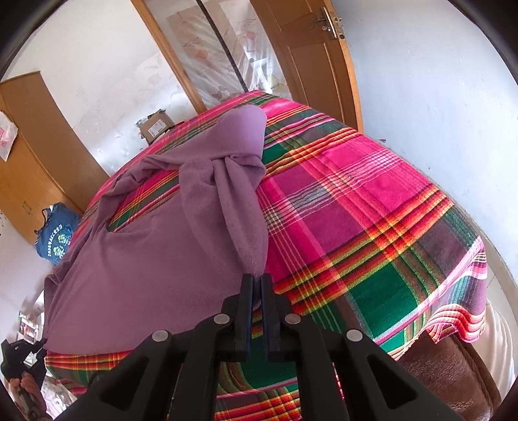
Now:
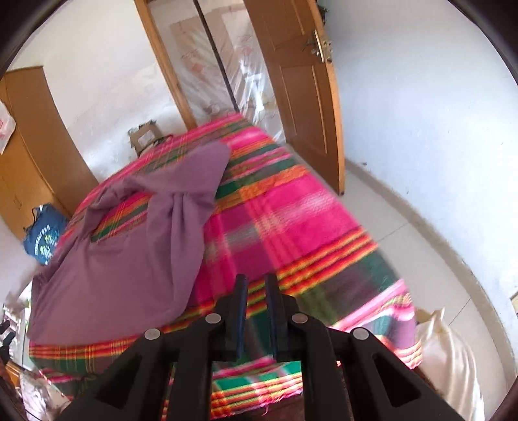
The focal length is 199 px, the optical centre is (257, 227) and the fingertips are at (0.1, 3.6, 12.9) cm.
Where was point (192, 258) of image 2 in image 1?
[256, 224]
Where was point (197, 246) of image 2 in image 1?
[257, 211]
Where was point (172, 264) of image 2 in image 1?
[231, 234]
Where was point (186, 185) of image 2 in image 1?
[226, 148]
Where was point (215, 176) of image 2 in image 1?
[258, 137]
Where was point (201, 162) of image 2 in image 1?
[239, 123]
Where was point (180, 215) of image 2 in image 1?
[226, 180]
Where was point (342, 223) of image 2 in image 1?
[415, 179]
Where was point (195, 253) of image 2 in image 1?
[257, 219]
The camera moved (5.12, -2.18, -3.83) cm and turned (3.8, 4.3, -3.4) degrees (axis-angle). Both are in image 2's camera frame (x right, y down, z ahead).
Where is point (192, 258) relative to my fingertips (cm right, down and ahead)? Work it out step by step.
Same point in image 1: (256, 224)
Lens distortion: small
Corrected for the turn = (256, 224) rotated by (-3.8, -4.3, 3.4) degrees = (241, 237)
Shift in x = 241 - 192 = 49 px
Pixels from centre = 241 - 257 = -16 px
Depth = (focal length · move right - pixels from centre · move ahead) / shift = (199 · 5.12 - (-16) · (-3.83)) / 49 = (1018.88 - 61.28) / 49 = 957.6 / 49 = 19.5 cm
Right of the camera ≈ -6.6 cm
Down from the camera ≈ 3.2 cm
Offset = (right, down, depth) - fingertips = (-6.6, 3.2, 19.5) - (0.1, 3.6, 12.9) = (-6.7, -0.4, 6.6) cm
Between the fingers? no
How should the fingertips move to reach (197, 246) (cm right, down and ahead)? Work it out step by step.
Same point in image 1: (257, 211)
Lens distortion: small
Corrected for the turn = (257, 211) rotated by (-3.8, -4.3, 3.4) degrees = (243, 224)
Shift in x = 243 - 197 = 46 px
Pixels from centre = 243 - 257 = -14 px
Depth = (focal length · move right - pixels from centre · move ahead) / shift = (199 · 5.12 - (-14) · (-3.83)) / 46 = (1018.88 - 53.62) / 46 = 965.26 / 46 = 21.0 cm
Right of the camera ≈ -6.6 cm
Down from the camera ≈ 2.1 cm
Offset = (right, down, depth) - fingertips = (-6.6, 2.1, 21.0) - (0.1, 3.6, 12.9) = (-6.7, -1.5, 8.1) cm
Between the fingers? no
